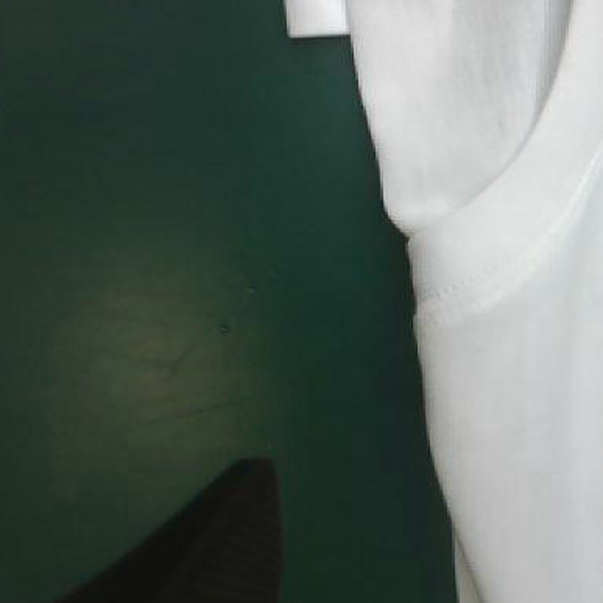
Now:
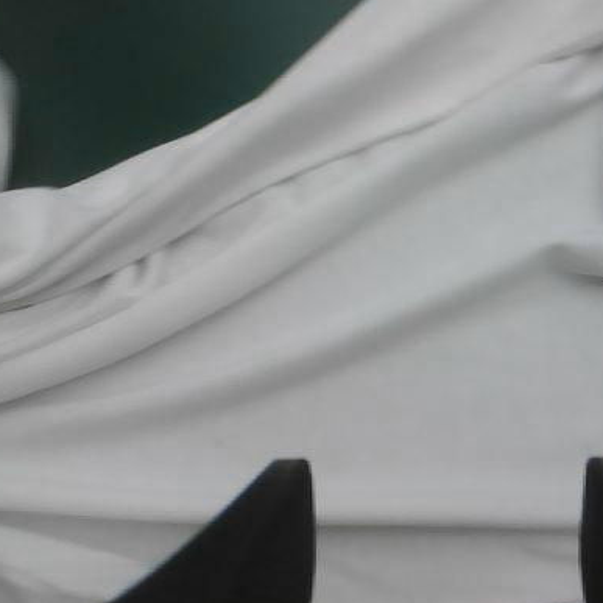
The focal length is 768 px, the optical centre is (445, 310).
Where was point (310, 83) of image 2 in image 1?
out of view
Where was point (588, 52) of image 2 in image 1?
out of view
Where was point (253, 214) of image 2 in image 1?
out of view
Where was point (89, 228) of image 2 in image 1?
out of view
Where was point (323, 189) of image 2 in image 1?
out of view
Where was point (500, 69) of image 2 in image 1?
out of view
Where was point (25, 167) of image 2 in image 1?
out of view
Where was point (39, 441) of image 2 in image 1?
out of view
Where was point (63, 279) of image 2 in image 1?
out of view
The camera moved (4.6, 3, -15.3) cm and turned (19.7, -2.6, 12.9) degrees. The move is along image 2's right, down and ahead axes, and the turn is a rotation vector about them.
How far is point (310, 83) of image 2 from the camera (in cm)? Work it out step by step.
Match in image 1: out of view, so can't triangulate
Estimated depth ≈ 37.3 cm
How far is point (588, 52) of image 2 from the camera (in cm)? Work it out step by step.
Match in image 1: out of view, so can't triangulate
Estimated depth ≈ 36.6 cm
